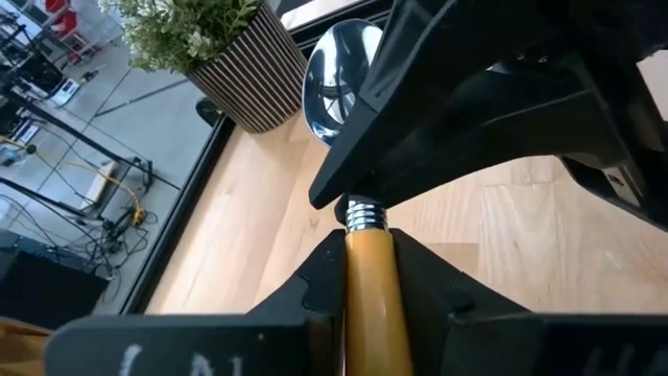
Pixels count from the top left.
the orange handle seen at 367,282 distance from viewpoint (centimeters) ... 9
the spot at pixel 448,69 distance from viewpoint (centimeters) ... 9
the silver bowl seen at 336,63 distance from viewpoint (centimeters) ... 14
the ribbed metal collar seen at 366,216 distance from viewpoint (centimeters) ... 11
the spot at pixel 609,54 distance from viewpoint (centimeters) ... 9
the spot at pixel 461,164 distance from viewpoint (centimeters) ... 11
